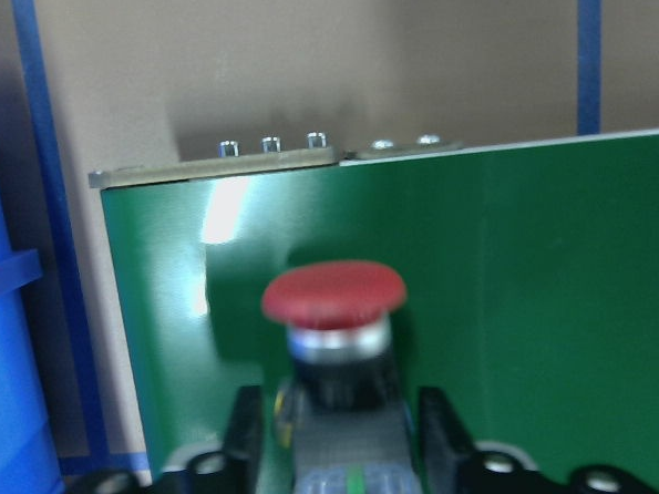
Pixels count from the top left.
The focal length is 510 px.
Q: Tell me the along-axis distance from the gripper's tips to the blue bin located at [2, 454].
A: Moving straight along its axis, the tool tip reaches the level of the blue bin located at [2, 454] after 1.9 inches.
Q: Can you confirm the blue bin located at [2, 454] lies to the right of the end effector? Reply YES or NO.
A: NO
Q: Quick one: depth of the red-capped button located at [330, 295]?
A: The depth of the red-capped button located at [330, 295] is 6.1 inches.
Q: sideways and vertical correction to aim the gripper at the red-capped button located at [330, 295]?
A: To face the red-capped button located at [330, 295] head-on, the hand should translate 0.2 inches left and 1.5 inches up.
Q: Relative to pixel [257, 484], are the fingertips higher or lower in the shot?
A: The fingertips are higher in the shot.
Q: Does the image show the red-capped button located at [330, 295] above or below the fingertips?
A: The red-capped button located at [330, 295] appears above the fingertips in the image.
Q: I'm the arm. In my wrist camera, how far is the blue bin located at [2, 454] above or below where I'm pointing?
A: In the gripper's frame, the blue bin located at [2, 454] sits relative to its pointing line, up or down, at 1.6 inches down.
